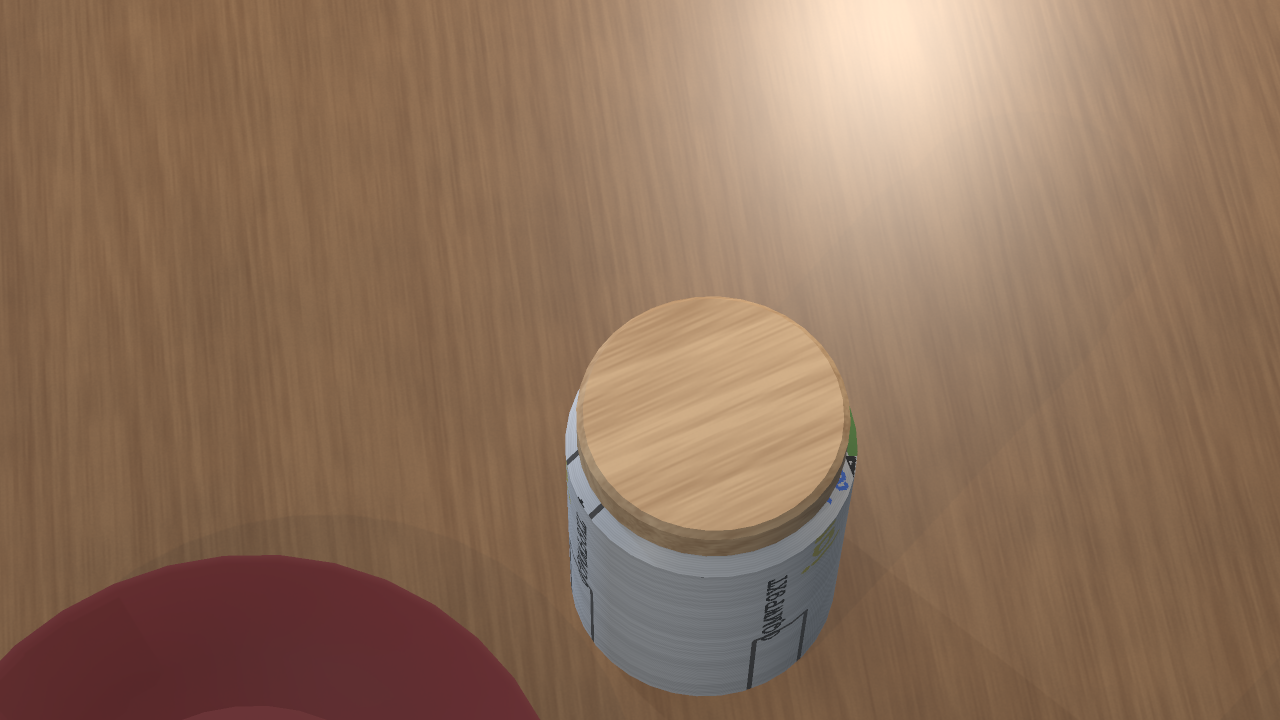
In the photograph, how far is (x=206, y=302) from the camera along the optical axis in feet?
3.017

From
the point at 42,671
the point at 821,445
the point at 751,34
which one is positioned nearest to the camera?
the point at 821,445

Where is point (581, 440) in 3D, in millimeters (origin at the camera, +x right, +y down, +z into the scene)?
(-17, 23, 764)

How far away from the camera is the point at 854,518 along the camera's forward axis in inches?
34.72

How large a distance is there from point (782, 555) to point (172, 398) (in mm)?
245

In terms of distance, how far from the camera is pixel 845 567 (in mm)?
873

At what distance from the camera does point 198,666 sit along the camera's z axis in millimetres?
845

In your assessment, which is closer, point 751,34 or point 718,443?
point 718,443

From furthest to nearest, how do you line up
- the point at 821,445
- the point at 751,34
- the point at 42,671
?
the point at 751,34 → the point at 42,671 → the point at 821,445

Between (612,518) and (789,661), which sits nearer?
(612,518)

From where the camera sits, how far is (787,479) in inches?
29.78

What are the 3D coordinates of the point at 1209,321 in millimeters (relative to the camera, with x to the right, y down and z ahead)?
(197, -13, 919)

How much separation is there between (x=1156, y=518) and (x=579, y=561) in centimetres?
20.1

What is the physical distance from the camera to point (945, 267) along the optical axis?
92.8 centimetres

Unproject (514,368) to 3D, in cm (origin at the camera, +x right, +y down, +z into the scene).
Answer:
(-4.3, 0.3, 90.8)

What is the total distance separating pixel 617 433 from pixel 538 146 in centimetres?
21.4

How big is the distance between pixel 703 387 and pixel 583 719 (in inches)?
5.37

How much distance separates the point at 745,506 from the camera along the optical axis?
75.2cm

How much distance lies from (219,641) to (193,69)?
0.757 ft

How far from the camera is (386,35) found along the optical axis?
97.4 centimetres

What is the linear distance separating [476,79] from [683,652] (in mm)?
254

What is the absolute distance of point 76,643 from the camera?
838 mm

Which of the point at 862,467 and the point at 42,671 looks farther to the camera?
the point at 862,467
